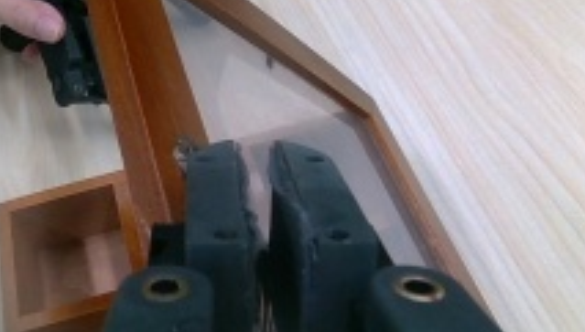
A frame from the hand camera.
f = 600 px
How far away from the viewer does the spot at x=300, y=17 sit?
435 millimeters.
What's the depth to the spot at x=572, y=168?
375 millimeters.
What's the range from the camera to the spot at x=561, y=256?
345 millimeters.
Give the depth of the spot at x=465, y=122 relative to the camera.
390 millimeters.
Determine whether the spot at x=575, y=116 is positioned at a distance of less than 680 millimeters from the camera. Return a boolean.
True
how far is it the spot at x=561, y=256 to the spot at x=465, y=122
96 millimeters.
